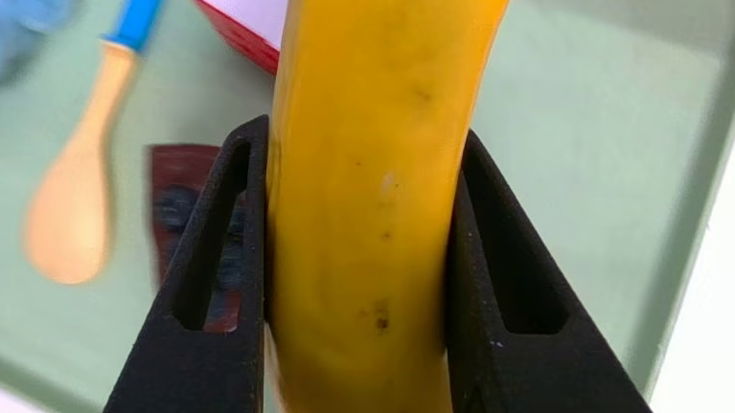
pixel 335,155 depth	9.4 centimeters
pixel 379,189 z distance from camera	9.4 centimeters
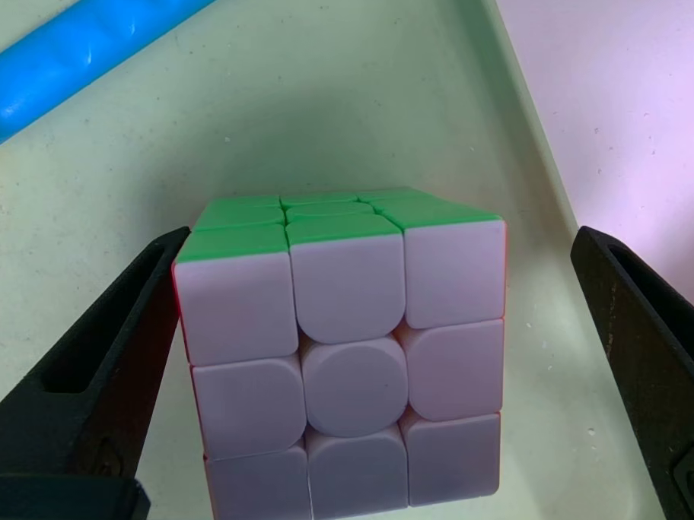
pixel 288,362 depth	8.6 centimeters
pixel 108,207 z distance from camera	12.4 centimeters
